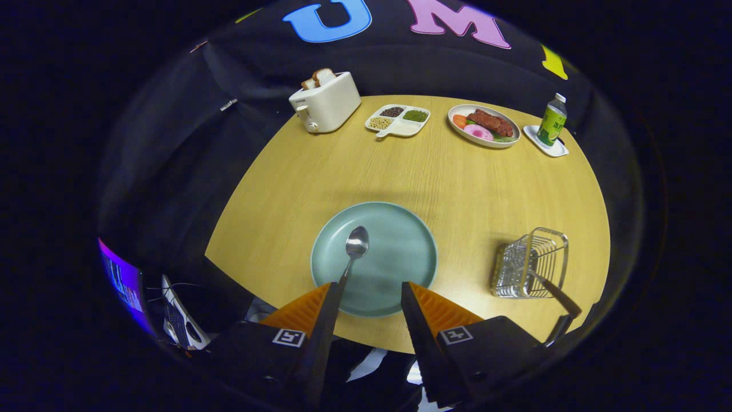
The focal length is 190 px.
depth of the food plate at (484, 126)
(Unit: cm)
About 36.8 centimeters.
depth of the spoon at (354, 247)
(Unit: cm)
About 31.5 centimeters.
depth of the divided dish at (398, 120)
(Unit: cm)
About 45.4 centimeters.
depth of the desk at (434, 177)
(Unit: cm)
About 35.3 centimeters.
depth of the toaster at (326, 103)
(Unit: cm)
About 41.8 centimeters.
depth of the spot at pixel (487, 208)
(Unit: cm)
About 29.4 centimeters.
